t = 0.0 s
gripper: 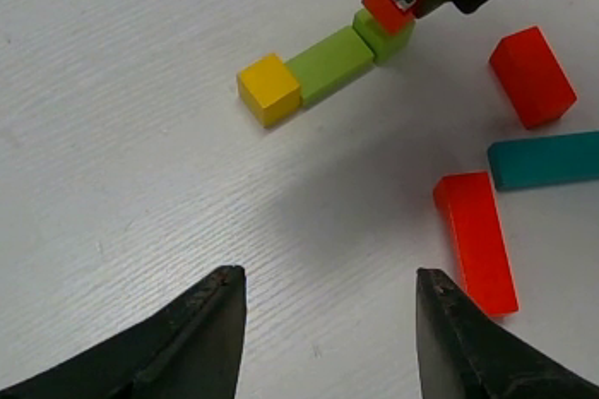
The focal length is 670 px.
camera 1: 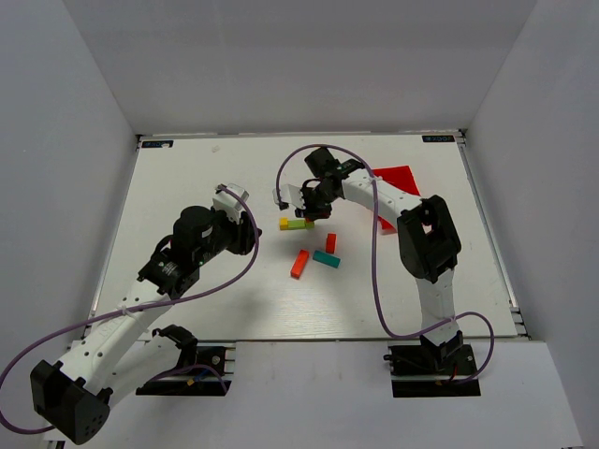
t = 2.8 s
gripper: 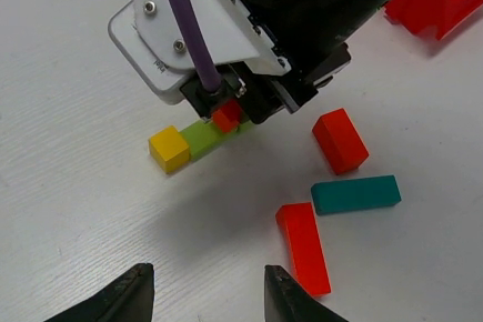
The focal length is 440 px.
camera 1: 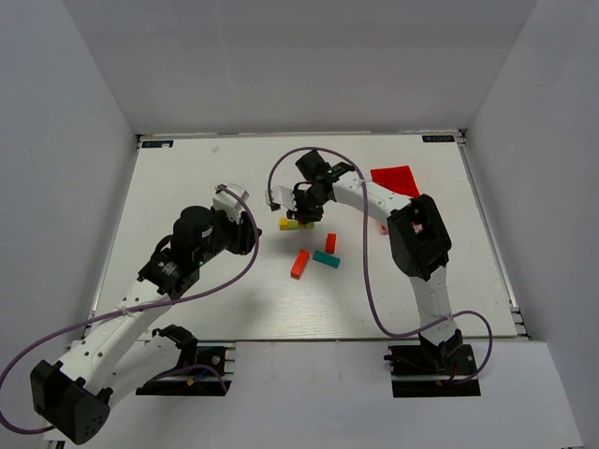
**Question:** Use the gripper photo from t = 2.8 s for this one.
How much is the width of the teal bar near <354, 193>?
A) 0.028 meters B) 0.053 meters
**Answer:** A

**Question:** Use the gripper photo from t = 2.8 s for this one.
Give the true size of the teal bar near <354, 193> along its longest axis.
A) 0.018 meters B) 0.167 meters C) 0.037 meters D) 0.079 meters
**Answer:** D

